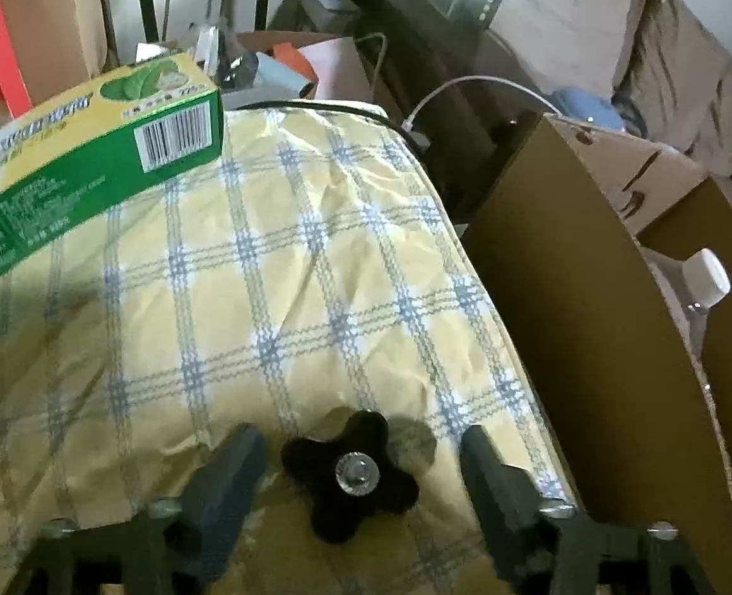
Query: What's the depth to pixel (587, 431)? Report lengths in cm. Reply in plain English.
Result: Its depth is about 15.1 centimetres.
Query: Tell me the distance from the camera to the black star-shaped knob @ (354, 483). Report lengths in cm. Reply in plain English.
Result: Somewhere near 10.3 centimetres.
Query: What distance is pixel (511, 327) from the camera at? Report lengths in cm. Reply in plain English.
Result: The camera is 19.9 centimetres from pixel (511, 327).
Query: Give me the depth of pixel (298, 166). Report lengths in cm. Reply in plain English.
Result: 17.8 centimetres, roughly.
Query: Could you work out the distance between the black star-shaped knob @ (354, 483) and pixel (529, 341)? Report lengths in cm. Reply in plain English.
Result: roughly 12.5 centimetres
Query: Could you check which is nearer to the camera, pixel (529, 341) or pixel (109, 322)? Reply in plain English.
Result: I'd say pixel (109, 322).
Query: camera to pixel (397, 474) distance pls
Report lengths in cm. Reply in plain English.
Result: I'd estimate 11.1 centimetres.
